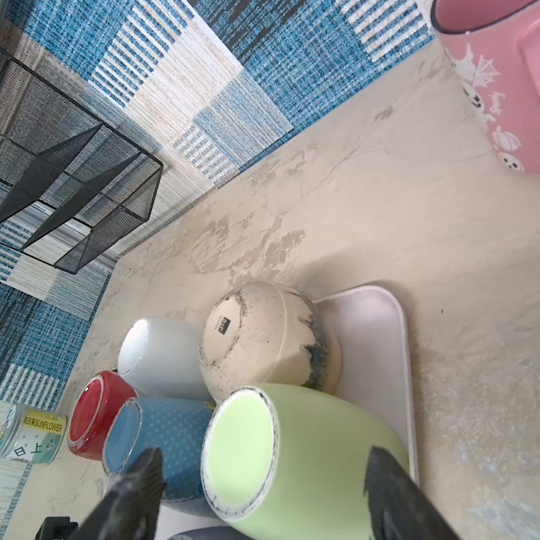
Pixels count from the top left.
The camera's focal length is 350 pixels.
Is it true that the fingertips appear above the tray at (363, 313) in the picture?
No.

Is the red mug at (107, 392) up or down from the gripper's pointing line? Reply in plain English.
To aim directly at the red mug at (107, 392), the end effector must shift, in its own frame, down.

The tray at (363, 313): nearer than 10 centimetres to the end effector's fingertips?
no

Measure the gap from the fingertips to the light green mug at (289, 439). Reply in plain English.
Distance from the claw tips to the light green mug at (289, 439) is estimated at 7.4 centimetres.

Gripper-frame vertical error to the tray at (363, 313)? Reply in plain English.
The up/down offset of the tray at (363, 313) from the tool axis, in the end effector's frame, is 7.2 centimetres down.

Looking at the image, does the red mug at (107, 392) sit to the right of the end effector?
no

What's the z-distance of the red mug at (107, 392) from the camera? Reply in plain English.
The distance between the lens and the red mug at (107, 392) is 37.6 centimetres.

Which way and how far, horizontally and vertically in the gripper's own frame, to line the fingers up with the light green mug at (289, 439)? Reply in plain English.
The sideways and vertical offset from the gripper's axis to the light green mug at (289, 439) is 1.1 centimetres right and 5.2 centimetres down.

